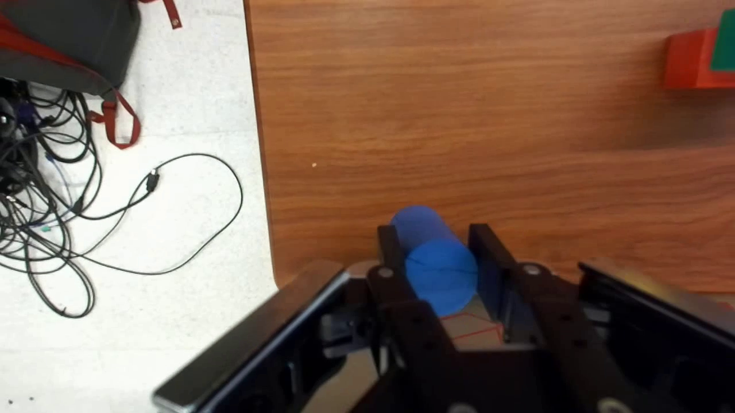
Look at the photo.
**Depth estimate for pixel column 375, row 82, please. (Unit: millimeters)**
256

**pixel column 262, row 207 or the block near column 440, row 277 nearer to camera**
block near column 440, row 277

**Give me the depth of pixel column 126, row 167. (Unit: millimeters)**
1043

**What's the range from the camera to pixel column 65, row 232? (Unit: millimeters)**
1090

